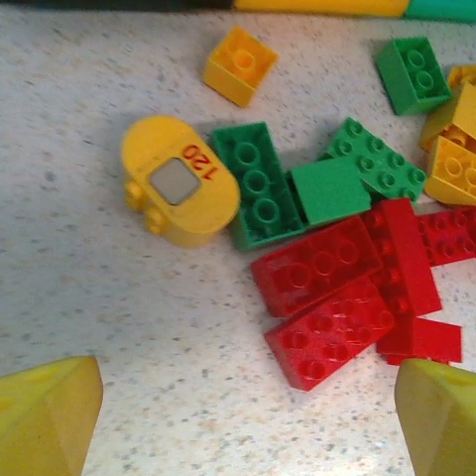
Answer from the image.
Operator: With the camera turned upside down around its lens axis, which side of the yellow lego at pixel (x=238, y=64) would the green lego at pixel (x=411, y=71) be on, right or left?
Robot: left
Operator: If I want to set a napkin beside the green lego at pixel (x=411, y=71) on the side away from the yellow lego at pixel (x=238, y=64), which side of the green lego at pixel (x=411, y=71) is that in the image, right or left?
Robot: right
